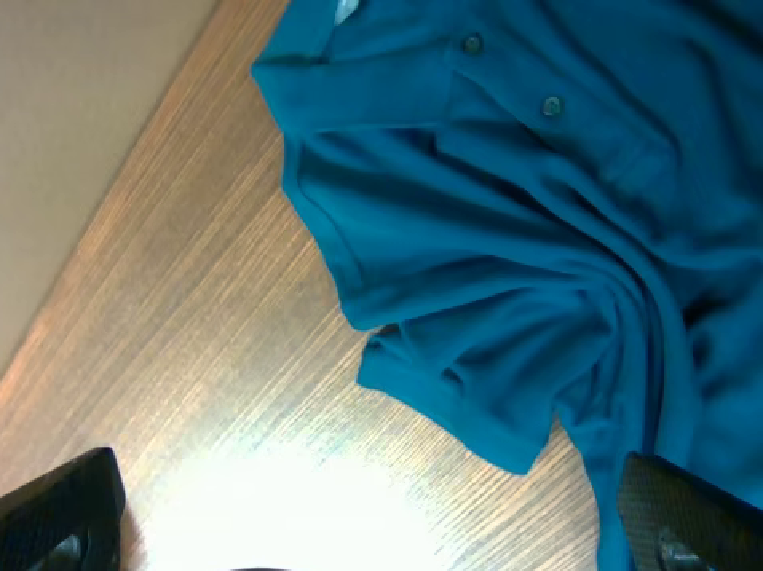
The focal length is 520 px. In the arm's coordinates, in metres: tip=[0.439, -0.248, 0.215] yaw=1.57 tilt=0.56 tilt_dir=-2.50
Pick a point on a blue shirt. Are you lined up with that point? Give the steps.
Blue shirt: at (589, 174)
Where the gripper would land: (514, 352)
Offset right in the image ≈ 0.039 m
Offset up in the image ≈ 0.098 m
Image right, in the arm's axes = (cos(yaw), sin(yaw)) = (cos(1.57), sin(1.57)) = (0.001, 1.000)
Image up, in the arm's axes = (-sin(yaw), cos(yaw)) = (-1.000, 0.001)
Move = offset right × image right + offset up × image up = 0.039 × (0.001, 1.000) + 0.098 × (-1.000, 0.001) = (-0.098, 0.039) m
Goal = tip + move = (0.439, -0.248) + (-0.098, 0.039) = (0.341, -0.209) m
Distance to move = √((-0.098)² + 0.039²) = 0.105 m
Lined up (within 0.02 m)? 0.105 ≥ 0.02, so no
